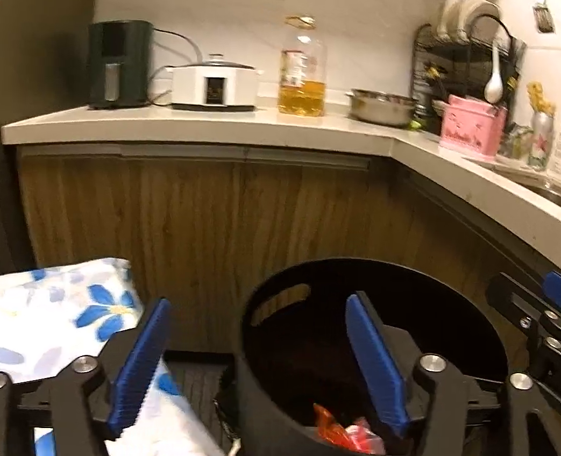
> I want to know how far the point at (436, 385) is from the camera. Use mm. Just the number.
67
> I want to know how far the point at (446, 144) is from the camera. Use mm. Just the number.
725
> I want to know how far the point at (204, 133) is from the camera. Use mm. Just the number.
667
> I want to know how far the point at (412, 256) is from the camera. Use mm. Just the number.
668
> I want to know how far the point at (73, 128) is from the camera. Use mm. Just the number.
616
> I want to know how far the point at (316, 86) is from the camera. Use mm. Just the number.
977
